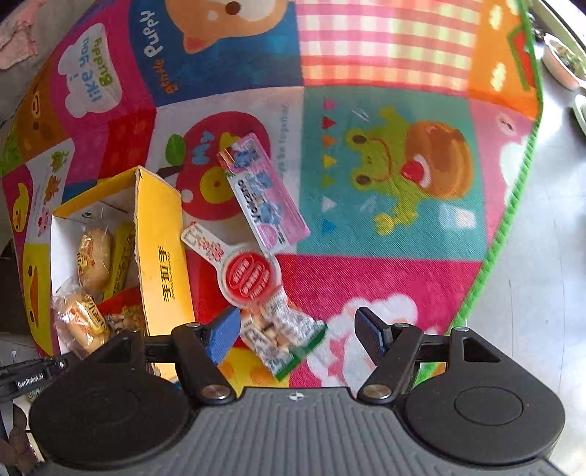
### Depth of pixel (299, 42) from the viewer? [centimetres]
approximately 22.5 cm

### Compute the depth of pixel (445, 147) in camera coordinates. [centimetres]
approximately 24.5 cm

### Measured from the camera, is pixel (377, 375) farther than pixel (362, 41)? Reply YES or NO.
NO

